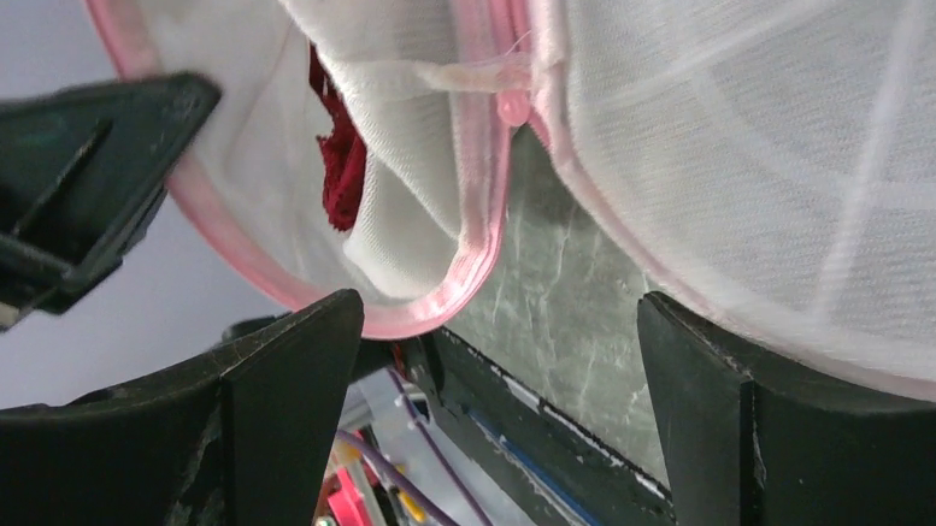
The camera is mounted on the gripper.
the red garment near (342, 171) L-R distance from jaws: Left 5.2 cm
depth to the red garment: 16.9 cm
